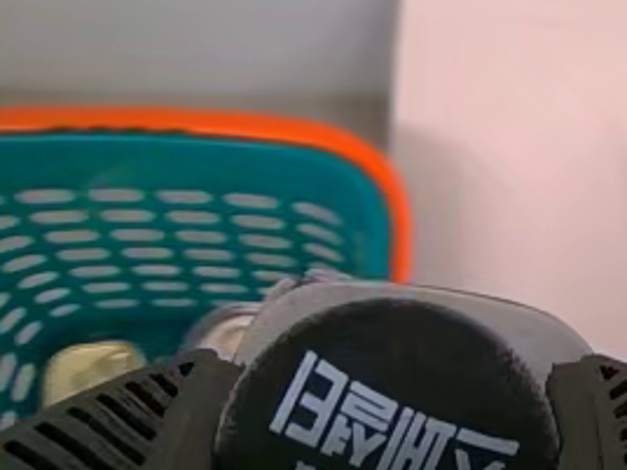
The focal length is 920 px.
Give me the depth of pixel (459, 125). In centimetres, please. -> Approximately 46.6 cm.
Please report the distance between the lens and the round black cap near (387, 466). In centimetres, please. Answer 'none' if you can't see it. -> Looks like 10.1 cm.
